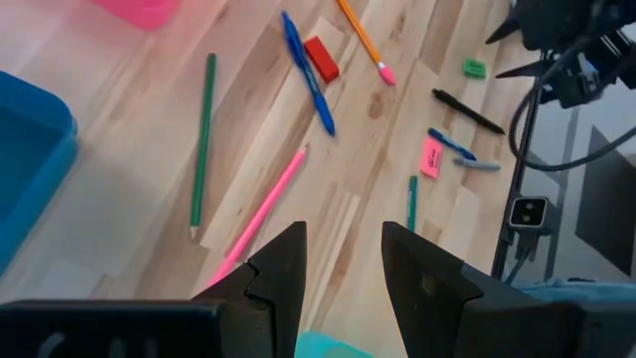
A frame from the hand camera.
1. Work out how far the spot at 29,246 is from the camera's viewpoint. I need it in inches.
Roughly 9.2 inches from the viewpoint.
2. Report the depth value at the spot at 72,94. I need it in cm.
Around 25.6 centimetres.
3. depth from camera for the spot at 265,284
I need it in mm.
It's roughly 64 millimetres from the lens.
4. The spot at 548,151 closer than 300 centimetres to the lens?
Yes
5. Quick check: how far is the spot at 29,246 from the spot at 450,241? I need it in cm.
roughly 42.3 centimetres
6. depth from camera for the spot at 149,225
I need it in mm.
About 269 millimetres.
